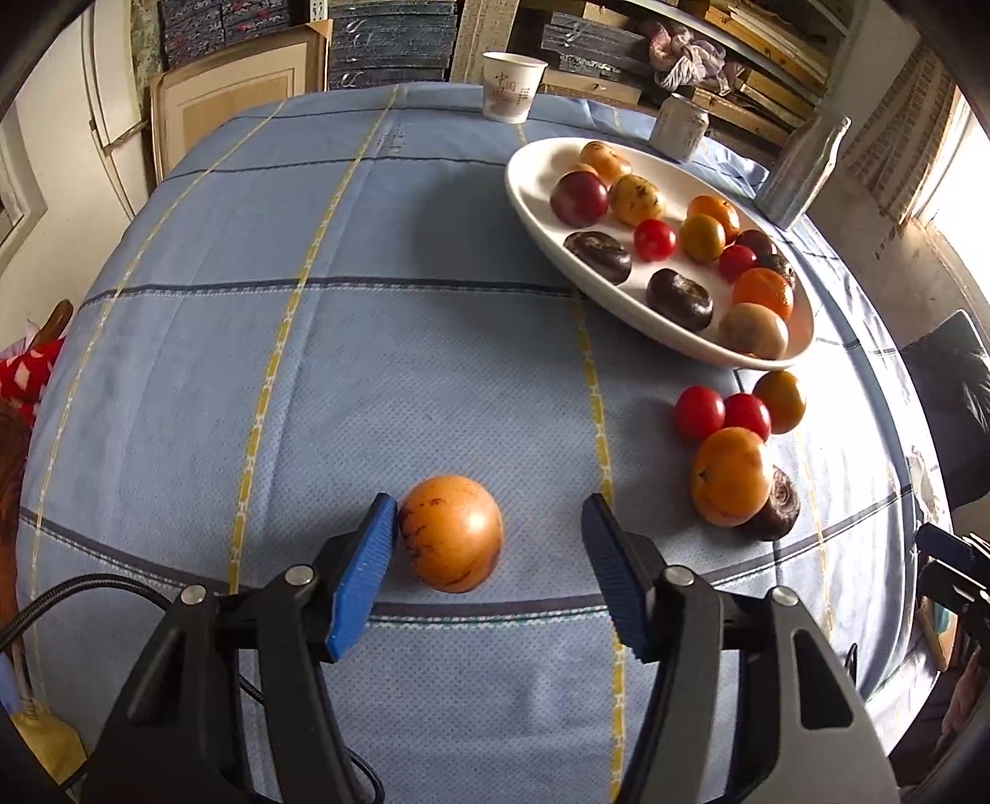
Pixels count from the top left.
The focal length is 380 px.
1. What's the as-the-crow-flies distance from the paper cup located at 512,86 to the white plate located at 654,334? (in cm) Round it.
That's roughly 34 centimeters.
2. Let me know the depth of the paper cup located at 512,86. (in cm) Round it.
Maybe 30 centimeters.
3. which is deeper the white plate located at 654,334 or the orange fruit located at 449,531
It would be the white plate.
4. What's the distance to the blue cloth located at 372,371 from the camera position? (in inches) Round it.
It's roughly 7 inches from the lens.
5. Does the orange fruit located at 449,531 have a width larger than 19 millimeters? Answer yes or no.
Yes.
